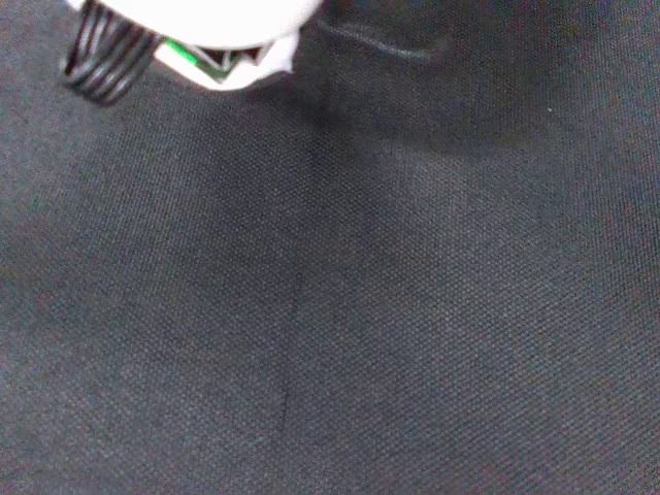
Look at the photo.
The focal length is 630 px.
does the camera sit more than 3 inches from the bench cloth at (411, 309)
Answer yes or no.
yes

I'd like to know which is nearer the camera: pixel (362, 476) or pixel (506, 229).
pixel (362, 476)

Pixel (30, 42) — depth? (in inches)
approximately 5.2 inches

